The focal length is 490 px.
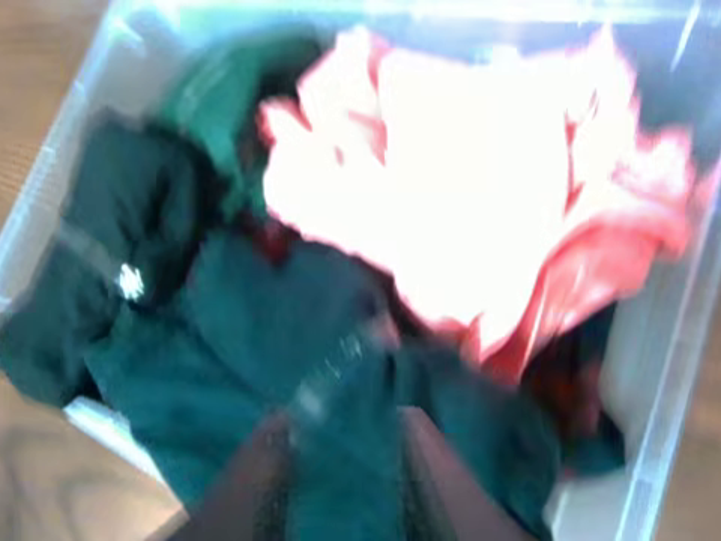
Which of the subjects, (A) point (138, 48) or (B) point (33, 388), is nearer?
(B) point (33, 388)

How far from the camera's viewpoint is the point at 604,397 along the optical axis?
8.08 inches

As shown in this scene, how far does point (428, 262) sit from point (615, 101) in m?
0.105

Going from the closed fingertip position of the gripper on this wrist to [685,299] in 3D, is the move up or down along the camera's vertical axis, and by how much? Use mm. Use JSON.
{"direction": "up", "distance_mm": 24}

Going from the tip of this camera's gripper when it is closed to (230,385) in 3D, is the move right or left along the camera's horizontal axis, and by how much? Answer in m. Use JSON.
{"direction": "left", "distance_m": 0.062}

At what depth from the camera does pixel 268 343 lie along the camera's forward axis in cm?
23.7

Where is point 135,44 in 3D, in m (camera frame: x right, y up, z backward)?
(-0.167, 0.168, -0.353)

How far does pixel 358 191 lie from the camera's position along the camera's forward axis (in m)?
0.236

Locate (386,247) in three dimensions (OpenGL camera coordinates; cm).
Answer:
(1.3, 1.1, -23.6)

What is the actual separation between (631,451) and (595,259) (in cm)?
7.4

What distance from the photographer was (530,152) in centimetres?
21.4

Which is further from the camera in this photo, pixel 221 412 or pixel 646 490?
pixel 221 412

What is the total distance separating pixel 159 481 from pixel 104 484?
0.190 feet

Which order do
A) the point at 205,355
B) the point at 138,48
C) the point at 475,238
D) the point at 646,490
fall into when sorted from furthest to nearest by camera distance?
1. the point at 138,48
2. the point at 205,355
3. the point at 475,238
4. the point at 646,490

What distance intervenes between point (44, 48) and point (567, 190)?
68.0 centimetres

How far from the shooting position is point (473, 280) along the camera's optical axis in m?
0.221

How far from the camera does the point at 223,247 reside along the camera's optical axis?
0.268 metres

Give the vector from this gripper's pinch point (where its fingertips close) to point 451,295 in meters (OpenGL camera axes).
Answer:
(0.045, 0.023, -0.131)

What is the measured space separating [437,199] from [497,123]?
0.142 feet

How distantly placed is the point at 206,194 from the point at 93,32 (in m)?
0.459

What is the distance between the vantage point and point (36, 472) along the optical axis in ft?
1.388

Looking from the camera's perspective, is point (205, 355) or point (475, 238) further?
point (205, 355)

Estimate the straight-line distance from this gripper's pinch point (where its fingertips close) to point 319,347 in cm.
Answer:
13.3

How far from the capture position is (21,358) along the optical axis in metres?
0.262

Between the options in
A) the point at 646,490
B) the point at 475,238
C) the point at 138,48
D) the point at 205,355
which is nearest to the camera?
the point at 646,490

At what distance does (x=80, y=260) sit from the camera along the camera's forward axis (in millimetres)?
283

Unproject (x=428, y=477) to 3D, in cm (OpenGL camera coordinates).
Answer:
(0.9, -2.9, -6.8)
